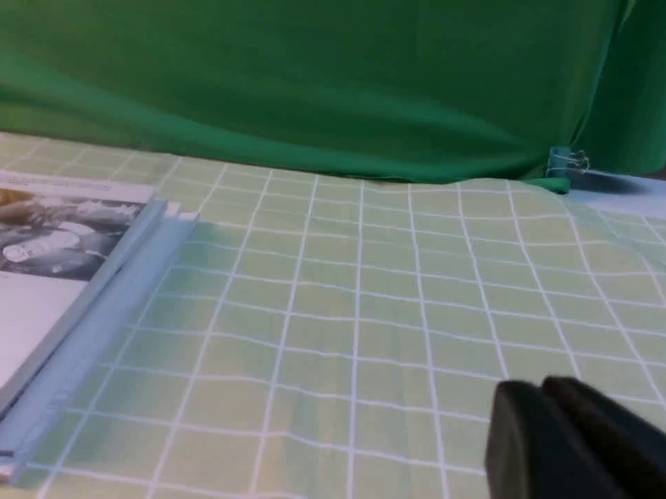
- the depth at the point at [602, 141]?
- Looks like 0.611 m.
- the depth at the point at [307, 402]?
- Looks like 0.332 m.
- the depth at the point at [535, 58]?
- Looks like 0.552 m.
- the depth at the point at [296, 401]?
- Looks like 0.331 m.
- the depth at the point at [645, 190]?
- Looks like 0.642 m.
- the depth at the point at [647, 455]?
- Looks like 0.082 m.
